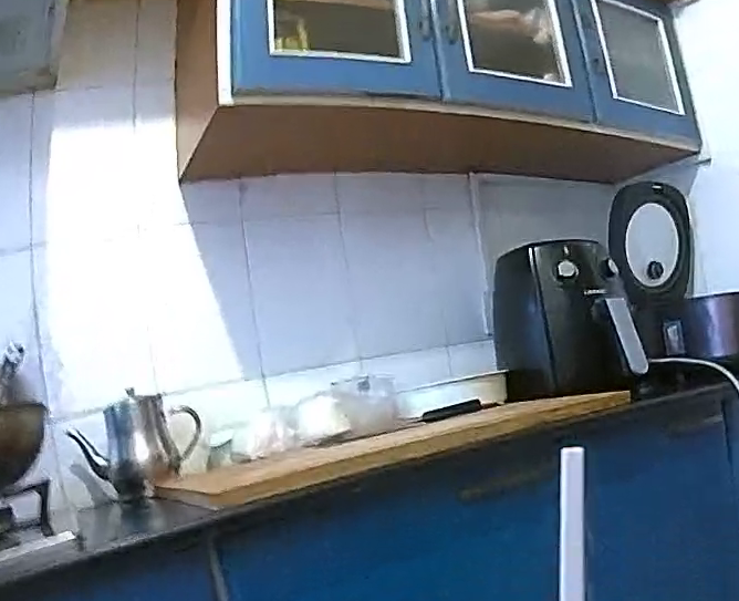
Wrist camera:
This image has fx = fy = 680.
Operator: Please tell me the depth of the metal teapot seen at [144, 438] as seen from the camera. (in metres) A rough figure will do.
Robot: 1.00 metres
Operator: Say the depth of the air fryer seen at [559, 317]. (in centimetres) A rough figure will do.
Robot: 114 centimetres
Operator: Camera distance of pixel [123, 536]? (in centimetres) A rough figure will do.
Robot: 59 centimetres
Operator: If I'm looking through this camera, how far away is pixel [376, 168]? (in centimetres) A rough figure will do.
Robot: 138 centimetres
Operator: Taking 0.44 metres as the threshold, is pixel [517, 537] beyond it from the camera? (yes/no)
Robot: yes
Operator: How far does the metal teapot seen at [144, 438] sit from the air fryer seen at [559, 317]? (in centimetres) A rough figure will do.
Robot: 71 centimetres
